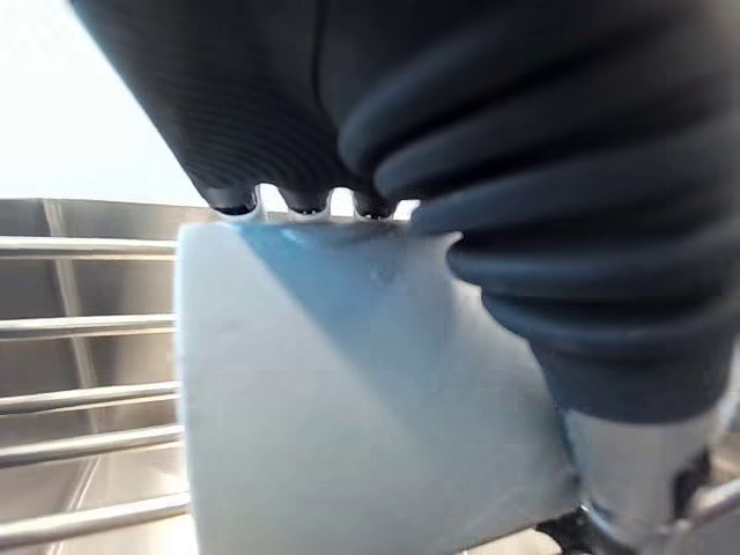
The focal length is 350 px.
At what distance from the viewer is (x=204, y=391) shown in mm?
74

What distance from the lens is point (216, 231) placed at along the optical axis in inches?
3.42

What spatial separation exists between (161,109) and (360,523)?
0.306 ft

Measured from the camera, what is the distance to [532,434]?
8.3 centimetres

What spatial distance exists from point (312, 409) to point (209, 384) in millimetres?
23

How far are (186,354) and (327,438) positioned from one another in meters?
0.036

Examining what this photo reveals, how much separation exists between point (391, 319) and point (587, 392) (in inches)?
1.64

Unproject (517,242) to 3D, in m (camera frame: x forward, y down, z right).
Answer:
(0.061, -0.008, 0.024)

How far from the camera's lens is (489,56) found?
0.163ft

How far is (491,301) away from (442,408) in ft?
0.089

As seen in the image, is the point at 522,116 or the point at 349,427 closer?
the point at 522,116

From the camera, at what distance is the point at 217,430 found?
0.072 metres

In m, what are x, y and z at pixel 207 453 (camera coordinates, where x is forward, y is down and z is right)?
(0.071, 0.033, -0.035)

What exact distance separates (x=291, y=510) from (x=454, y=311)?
54 mm

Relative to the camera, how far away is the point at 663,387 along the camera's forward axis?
0.063 m

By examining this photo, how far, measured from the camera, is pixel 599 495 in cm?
8.0

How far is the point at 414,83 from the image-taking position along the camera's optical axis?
56mm

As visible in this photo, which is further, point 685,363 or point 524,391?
point 524,391

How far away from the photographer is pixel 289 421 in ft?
0.243

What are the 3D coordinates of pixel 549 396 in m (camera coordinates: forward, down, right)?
(0.083, 0.025, 0.040)
